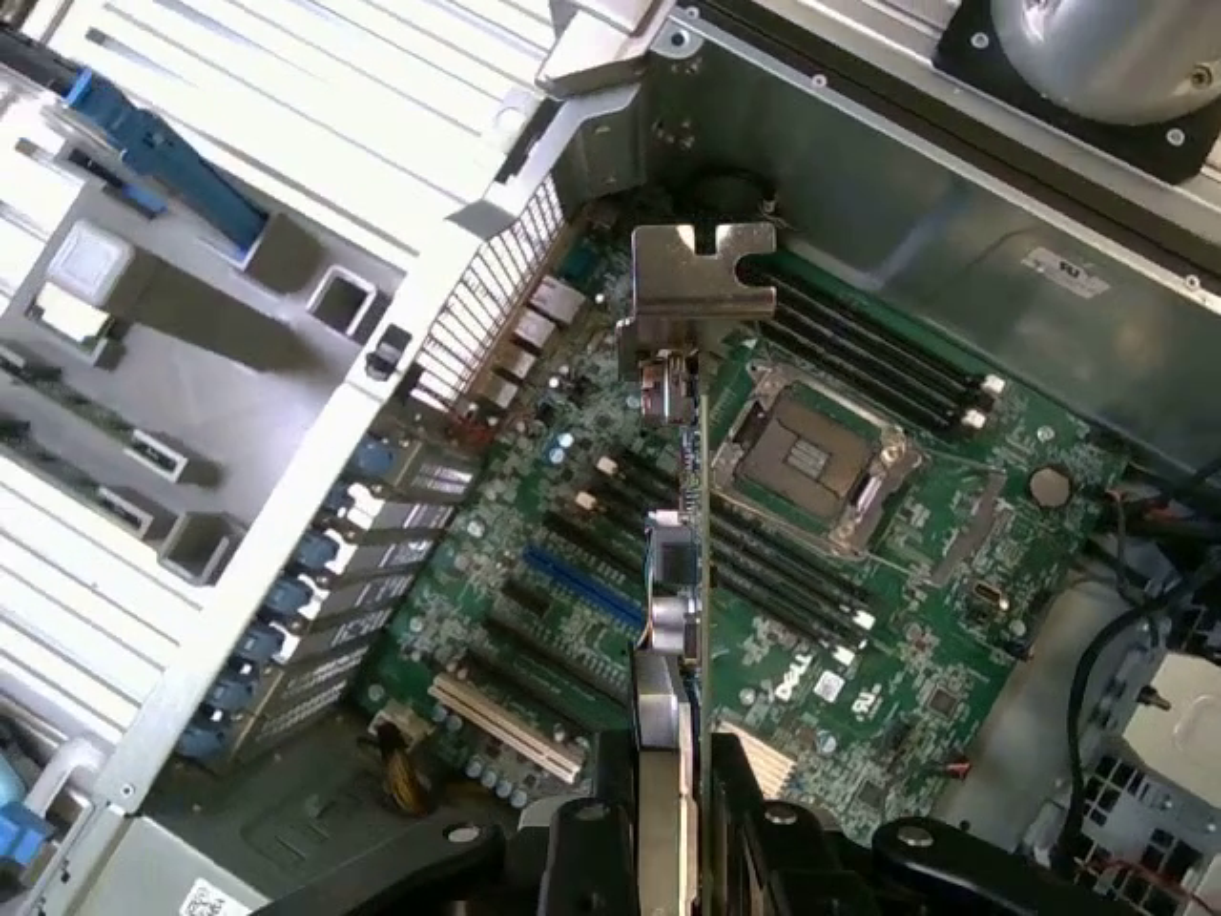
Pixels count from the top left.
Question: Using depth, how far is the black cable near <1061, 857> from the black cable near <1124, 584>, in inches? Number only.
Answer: 5.3

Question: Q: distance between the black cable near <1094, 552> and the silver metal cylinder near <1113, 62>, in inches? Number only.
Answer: 9.8

